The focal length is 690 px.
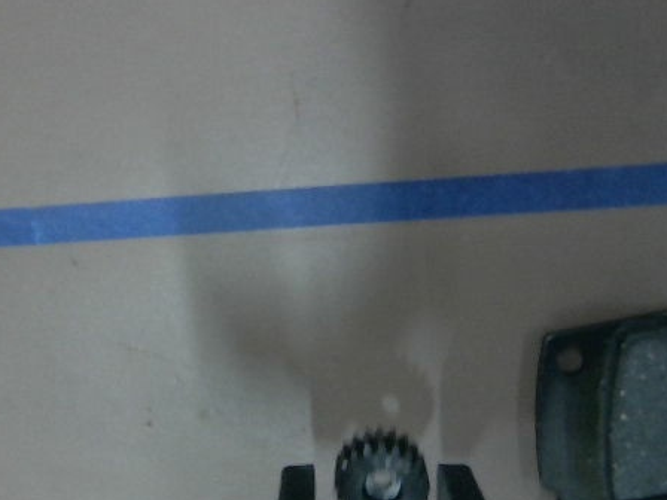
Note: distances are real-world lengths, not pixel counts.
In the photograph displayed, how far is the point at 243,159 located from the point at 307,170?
0.054ft

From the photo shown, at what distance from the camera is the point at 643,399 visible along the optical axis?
168mm

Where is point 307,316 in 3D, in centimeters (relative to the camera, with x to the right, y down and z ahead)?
(-0.7, 1.7, 17.9)

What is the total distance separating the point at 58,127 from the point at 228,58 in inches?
1.86

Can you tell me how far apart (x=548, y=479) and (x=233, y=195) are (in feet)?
0.359

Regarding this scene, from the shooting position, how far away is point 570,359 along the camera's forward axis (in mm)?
174

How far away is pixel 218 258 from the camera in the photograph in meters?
0.178

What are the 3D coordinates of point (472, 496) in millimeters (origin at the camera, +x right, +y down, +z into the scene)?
(28, 50, 140)

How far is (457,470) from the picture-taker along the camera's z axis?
0.500 feet

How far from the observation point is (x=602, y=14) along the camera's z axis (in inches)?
6.36

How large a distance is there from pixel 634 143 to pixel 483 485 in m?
0.096

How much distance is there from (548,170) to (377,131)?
1.67 inches

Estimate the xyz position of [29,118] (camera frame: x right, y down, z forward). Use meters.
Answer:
(-0.078, -0.034, 0.175)

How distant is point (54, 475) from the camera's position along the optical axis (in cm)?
19.3

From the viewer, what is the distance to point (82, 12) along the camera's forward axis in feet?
0.556

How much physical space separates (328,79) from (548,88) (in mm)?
52

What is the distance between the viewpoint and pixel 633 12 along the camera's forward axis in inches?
6.34

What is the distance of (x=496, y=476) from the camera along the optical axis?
18.4 cm

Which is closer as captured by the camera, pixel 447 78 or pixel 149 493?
pixel 447 78
